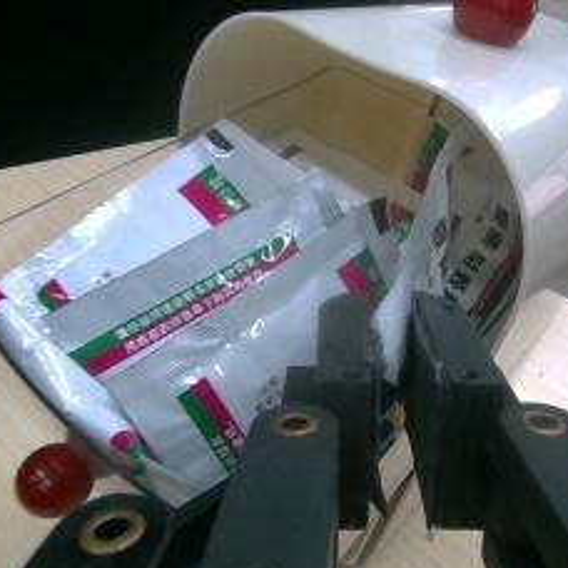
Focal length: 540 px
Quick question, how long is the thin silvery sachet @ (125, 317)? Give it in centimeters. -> Approx. 7.3 cm.
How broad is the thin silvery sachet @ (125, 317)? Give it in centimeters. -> Approx. 1.5 cm.
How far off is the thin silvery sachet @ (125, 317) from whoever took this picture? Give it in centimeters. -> Approx. 11.5 cm.
